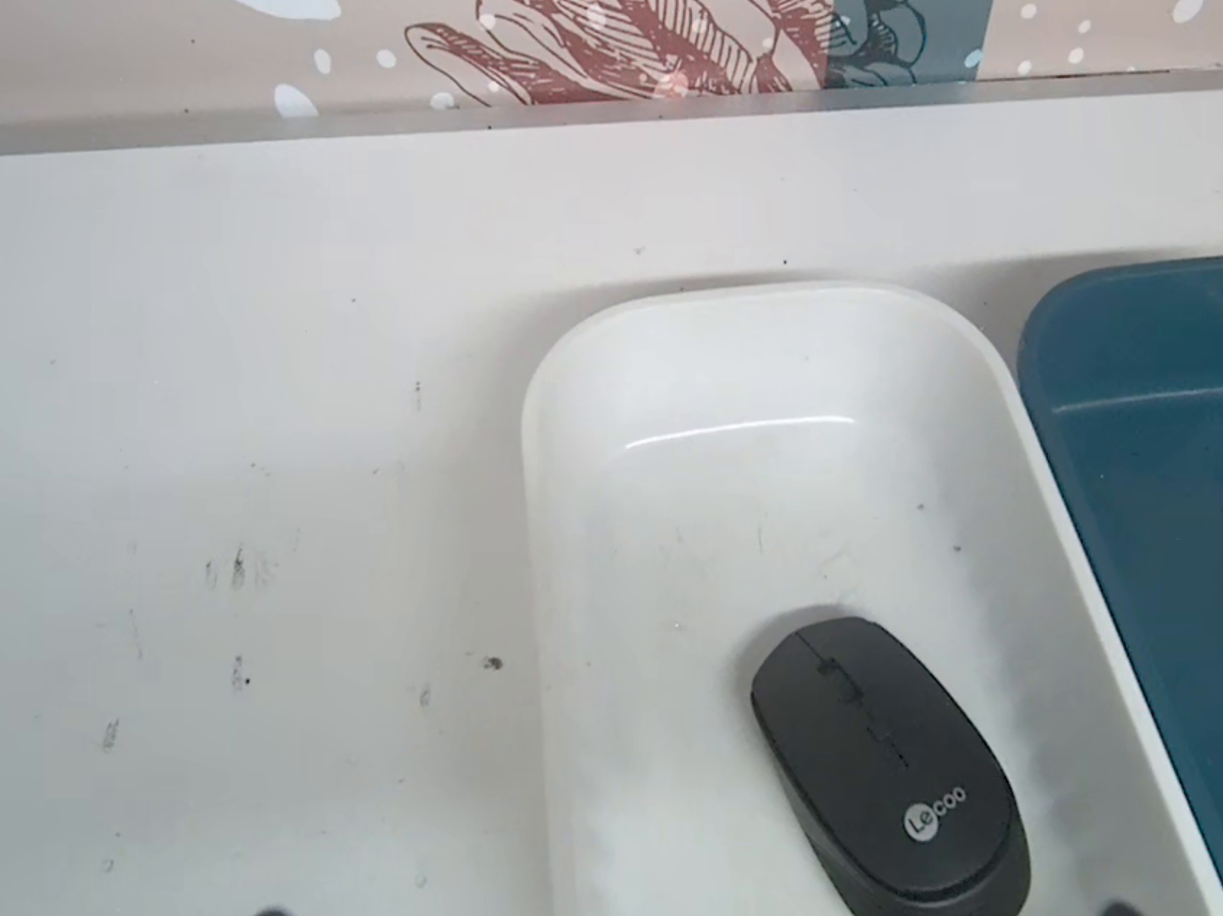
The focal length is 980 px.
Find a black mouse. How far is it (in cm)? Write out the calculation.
Position in the image: (890, 774)
Endpoints: (807, 832), (983, 741)
Span in the image = √((983 − 807)² + (832 − 741)²) = 198 px
Actual span ≈ 5.8 cm
Distance = focal length × actual span / span in the image = 980 × 5.8 / 198 = 28.7 cm
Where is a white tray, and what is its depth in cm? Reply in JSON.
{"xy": [775, 443], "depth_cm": 37.9}
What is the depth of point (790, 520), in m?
0.363
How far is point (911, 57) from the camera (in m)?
0.539
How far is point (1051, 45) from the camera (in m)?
0.545
